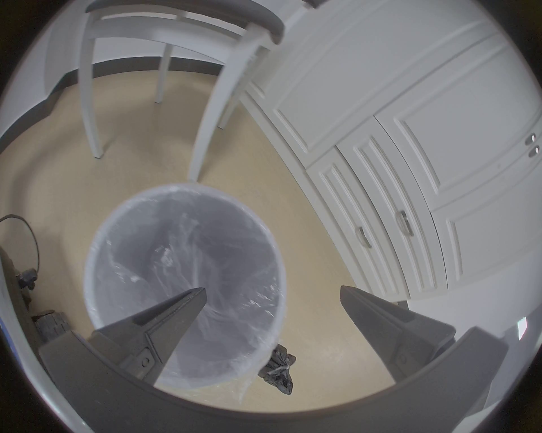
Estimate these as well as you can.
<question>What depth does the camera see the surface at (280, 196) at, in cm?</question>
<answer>Roughly 61.6 centimeters.</answer>
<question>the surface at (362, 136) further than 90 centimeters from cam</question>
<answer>No.</answer>
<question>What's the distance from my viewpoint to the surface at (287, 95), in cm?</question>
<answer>Roughly 55.6 centimeters.</answer>
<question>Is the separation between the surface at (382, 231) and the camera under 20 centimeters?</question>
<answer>No.</answer>
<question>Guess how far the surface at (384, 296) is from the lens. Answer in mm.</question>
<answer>Roughly 560 millimeters.</answer>
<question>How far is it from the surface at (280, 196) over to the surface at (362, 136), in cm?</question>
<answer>Roughly 39.8 centimeters.</answer>
